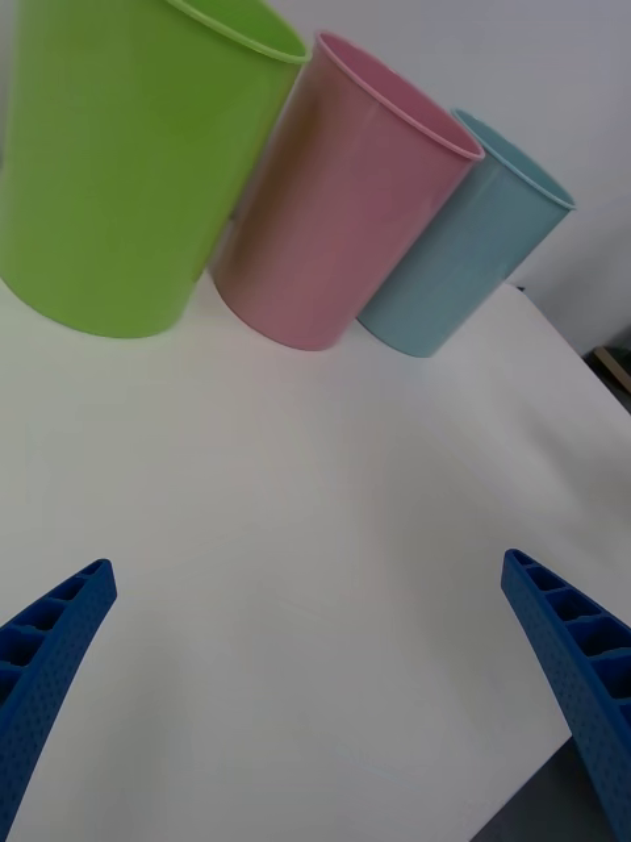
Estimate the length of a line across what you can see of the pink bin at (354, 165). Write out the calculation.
Physical span ~ 26.9 cm
Opposite edges: (237, 314), (409, 83)
Apparent span = sqrt((409 - 237)**2 + (314 - 83)**2) = 288 px
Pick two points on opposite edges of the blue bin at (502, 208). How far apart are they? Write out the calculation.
Physical span ~ 26.8 cm
Opposite edges: (374, 333), (520, 151)
Apparent span = sqrt((520 - 374)**2 + (333 - 151)**2) = 233 px
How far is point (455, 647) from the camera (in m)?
0.37
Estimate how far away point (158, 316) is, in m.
0.40
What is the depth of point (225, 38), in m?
0.26
